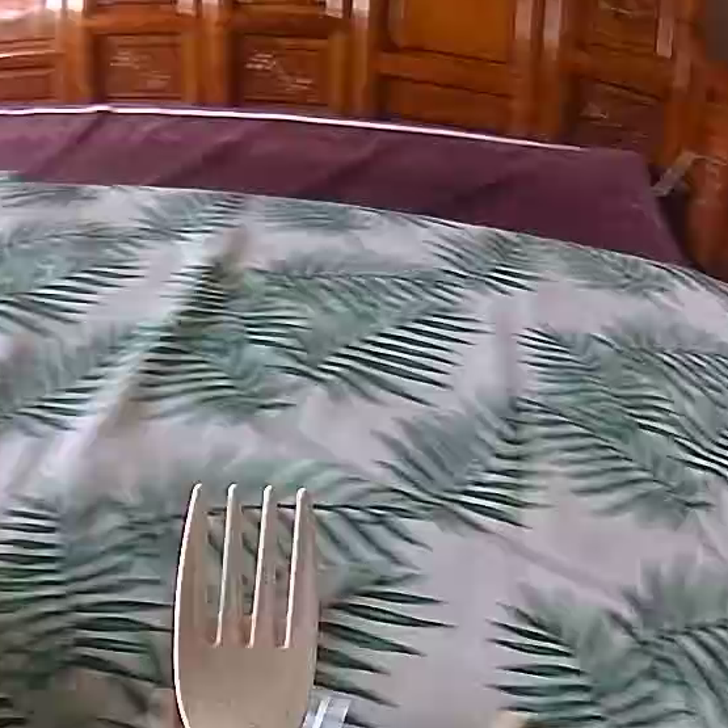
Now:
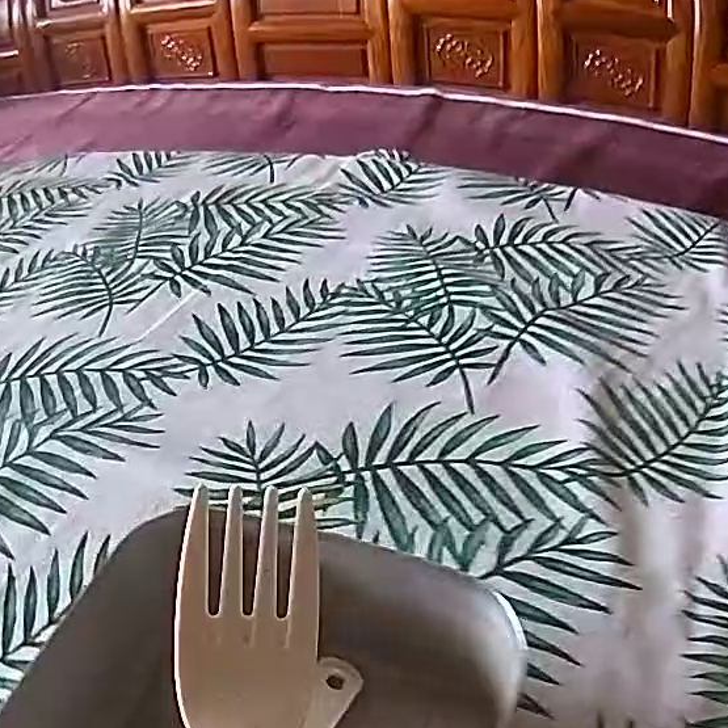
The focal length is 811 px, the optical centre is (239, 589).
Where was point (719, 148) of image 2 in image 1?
[373, 135]
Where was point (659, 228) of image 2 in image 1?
[166, 210]
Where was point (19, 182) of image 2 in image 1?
out of view
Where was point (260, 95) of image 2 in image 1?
out of view
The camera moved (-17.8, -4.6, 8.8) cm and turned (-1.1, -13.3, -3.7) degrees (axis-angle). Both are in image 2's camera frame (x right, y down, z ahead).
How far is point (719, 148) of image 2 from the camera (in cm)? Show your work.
Match in image 1: (373, 135)
Lens distortion: too large to triangulate
Estimated depth ≈ 76.2 cm
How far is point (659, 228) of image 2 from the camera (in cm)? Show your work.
Match in image 1: (166, 210)
Lens distortion: too large to triangulate
Estimated depth ≈ 42.6 cm
